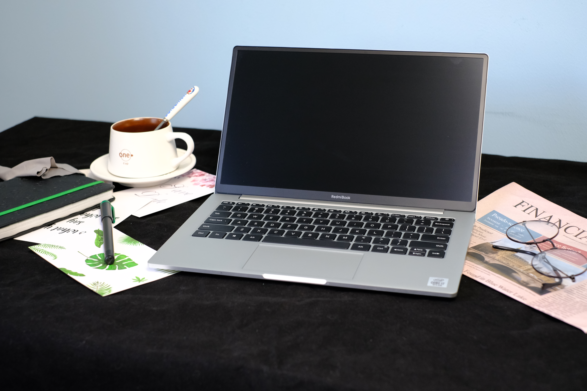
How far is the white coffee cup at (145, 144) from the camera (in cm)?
110.9
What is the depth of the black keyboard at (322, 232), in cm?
92.5
